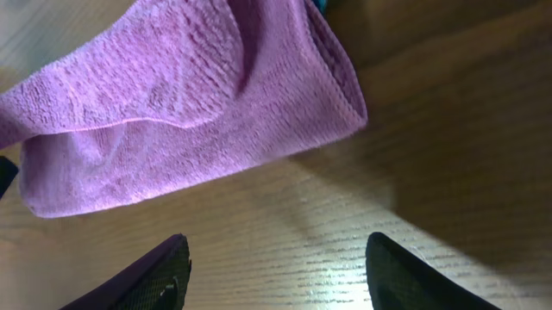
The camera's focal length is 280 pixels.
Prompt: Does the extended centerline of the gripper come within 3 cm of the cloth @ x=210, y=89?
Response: no

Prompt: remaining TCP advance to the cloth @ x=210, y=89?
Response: approx. 2.4 in

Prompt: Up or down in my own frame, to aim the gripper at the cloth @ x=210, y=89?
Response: up

